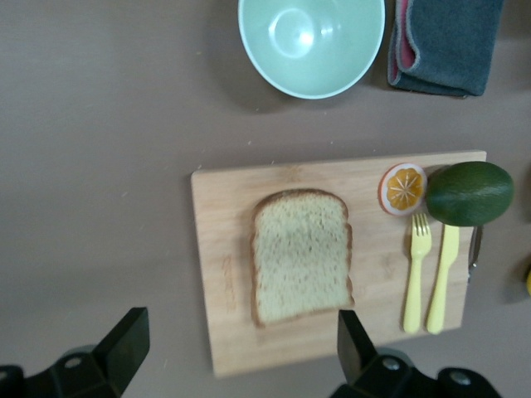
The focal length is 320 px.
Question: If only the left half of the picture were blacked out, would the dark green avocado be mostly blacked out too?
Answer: no

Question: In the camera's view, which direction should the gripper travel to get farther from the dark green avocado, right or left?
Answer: left

